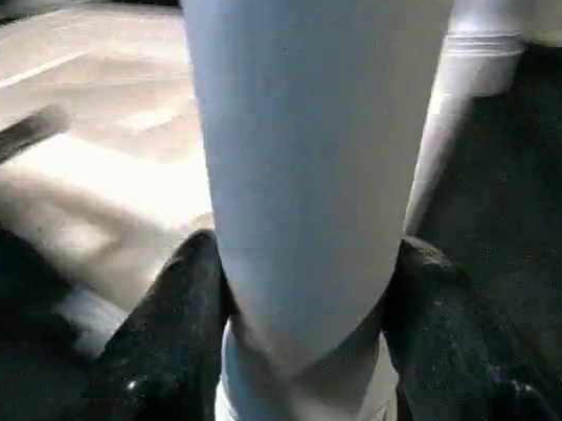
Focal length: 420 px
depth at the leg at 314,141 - 2.7 inches
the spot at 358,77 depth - 2.6 inches
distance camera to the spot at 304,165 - 2.8 inches
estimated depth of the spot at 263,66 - 2.5 inches
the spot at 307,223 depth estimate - 3.0 inches
